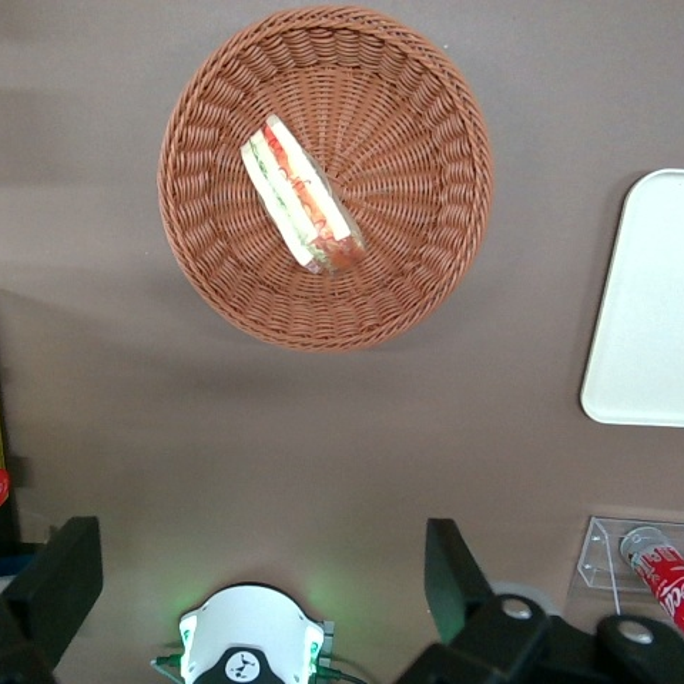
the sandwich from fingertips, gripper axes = right 0.008 m, up 0.124 m and forward 0.303 m
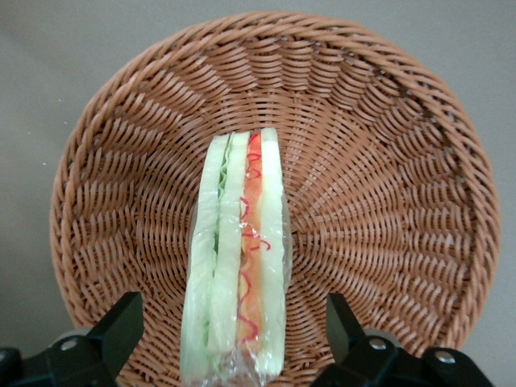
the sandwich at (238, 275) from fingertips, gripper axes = right 0.001 m, up 0.016 m and back 0.007 m
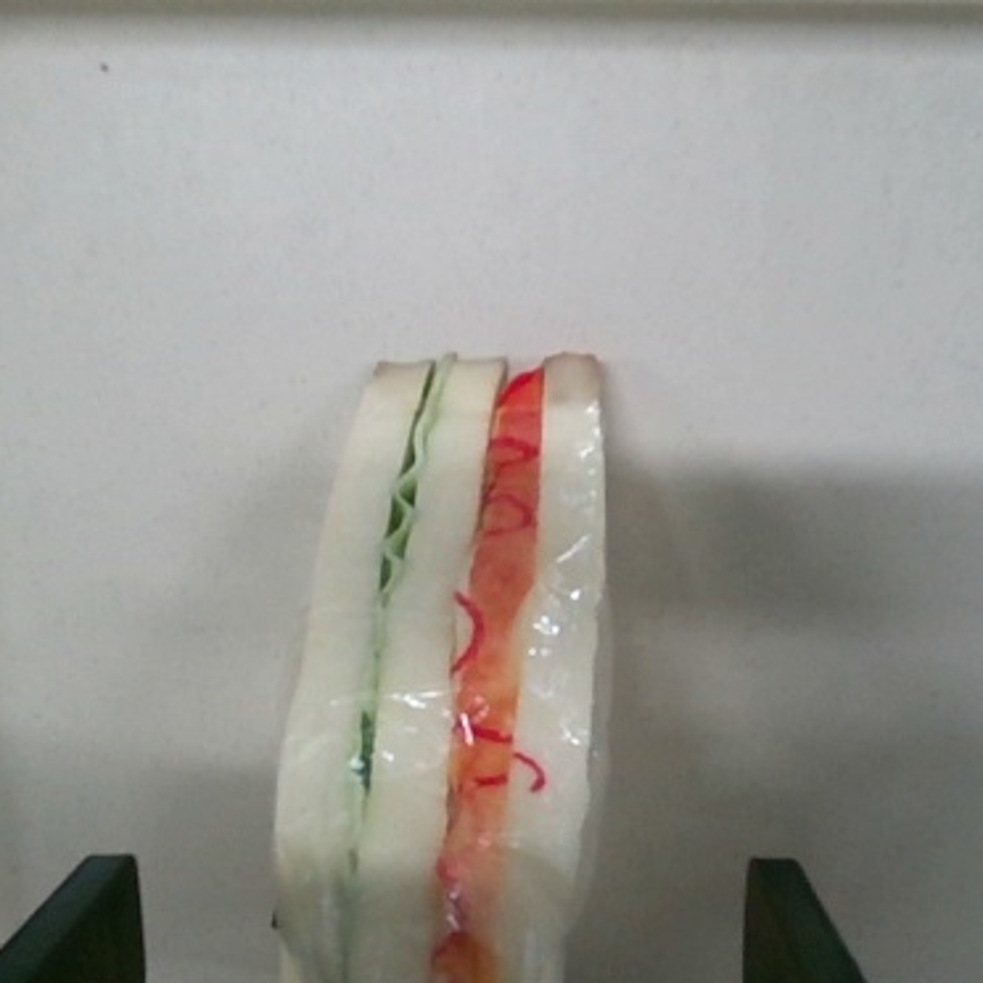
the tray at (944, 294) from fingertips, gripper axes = right 0.094 m, up 0.094 m and forward 0.052 m
